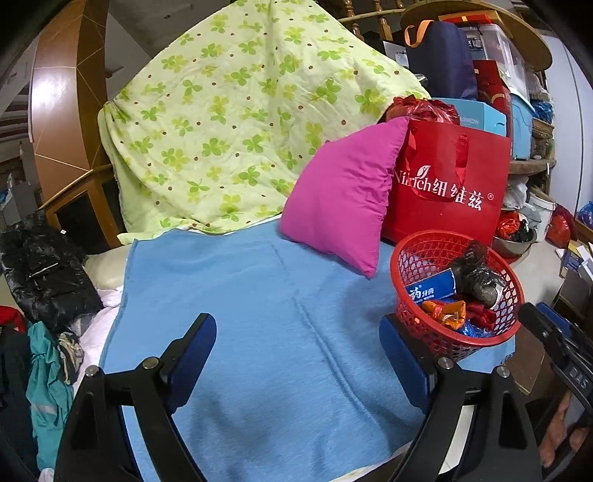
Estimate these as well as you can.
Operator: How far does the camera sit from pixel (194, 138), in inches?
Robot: 35.1 in.
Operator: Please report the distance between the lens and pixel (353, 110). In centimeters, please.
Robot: 66.4 cm.
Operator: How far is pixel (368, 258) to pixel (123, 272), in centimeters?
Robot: 80.2 cm.
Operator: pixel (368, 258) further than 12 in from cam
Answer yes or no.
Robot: Yes.
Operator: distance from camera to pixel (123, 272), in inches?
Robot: 25.6 in.
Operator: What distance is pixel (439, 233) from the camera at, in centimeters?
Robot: 35.9 cm.
